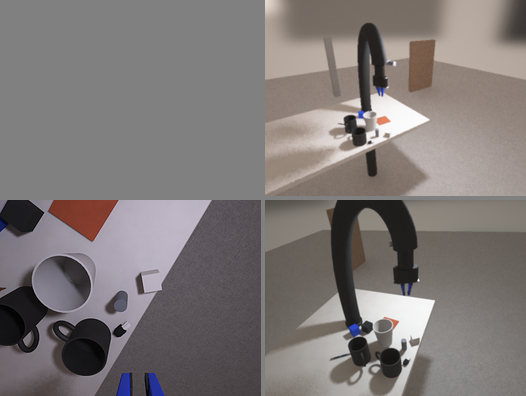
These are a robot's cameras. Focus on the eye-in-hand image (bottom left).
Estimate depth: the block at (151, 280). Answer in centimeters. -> approx. 38.8 cm
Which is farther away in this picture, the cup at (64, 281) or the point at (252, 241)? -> the point at (252, 241)
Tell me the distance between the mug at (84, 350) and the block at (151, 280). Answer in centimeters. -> approx. 21.2 cm
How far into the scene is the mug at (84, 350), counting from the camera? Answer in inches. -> approx. 18.5 in
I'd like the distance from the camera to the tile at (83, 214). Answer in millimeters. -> approx. 378 mm
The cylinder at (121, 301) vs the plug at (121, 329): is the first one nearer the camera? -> yes
